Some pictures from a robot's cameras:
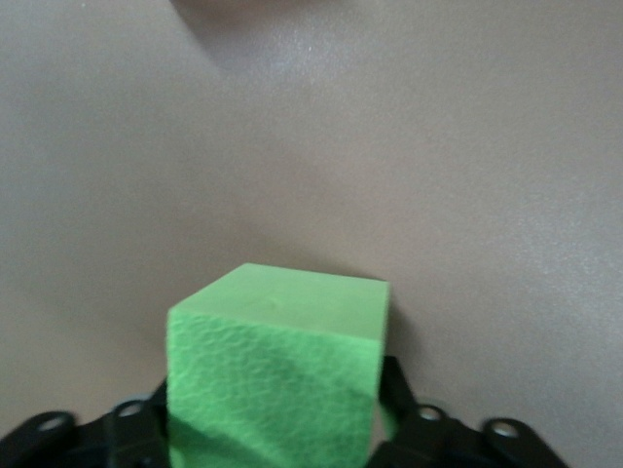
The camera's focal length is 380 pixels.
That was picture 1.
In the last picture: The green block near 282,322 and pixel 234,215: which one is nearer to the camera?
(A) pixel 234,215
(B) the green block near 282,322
B
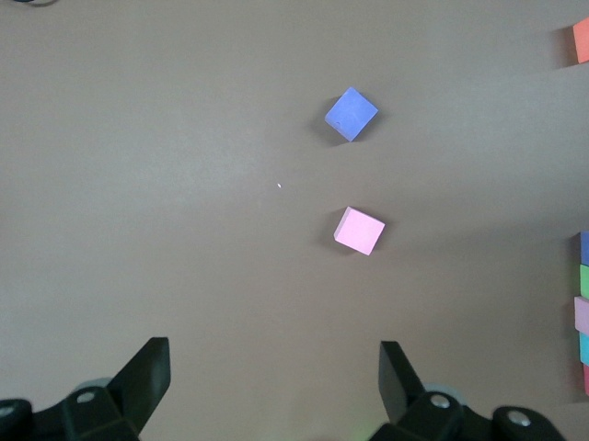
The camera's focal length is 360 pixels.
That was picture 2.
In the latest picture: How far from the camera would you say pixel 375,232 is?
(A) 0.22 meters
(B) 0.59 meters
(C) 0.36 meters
B
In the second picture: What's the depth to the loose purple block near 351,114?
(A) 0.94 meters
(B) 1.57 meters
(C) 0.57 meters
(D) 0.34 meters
C
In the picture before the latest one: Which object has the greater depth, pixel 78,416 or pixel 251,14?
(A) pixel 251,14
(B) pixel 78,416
B
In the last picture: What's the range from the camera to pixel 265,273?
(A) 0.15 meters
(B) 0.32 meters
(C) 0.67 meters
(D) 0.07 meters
C
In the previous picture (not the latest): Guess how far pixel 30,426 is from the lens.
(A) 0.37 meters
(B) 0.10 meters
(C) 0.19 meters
B
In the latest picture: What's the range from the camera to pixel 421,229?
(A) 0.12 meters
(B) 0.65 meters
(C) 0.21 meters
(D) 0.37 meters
B
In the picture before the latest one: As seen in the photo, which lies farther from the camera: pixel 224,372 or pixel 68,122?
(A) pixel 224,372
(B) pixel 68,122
B
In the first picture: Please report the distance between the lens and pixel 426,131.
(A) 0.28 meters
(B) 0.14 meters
B
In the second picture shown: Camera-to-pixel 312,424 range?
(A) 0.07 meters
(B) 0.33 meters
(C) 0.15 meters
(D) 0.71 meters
D
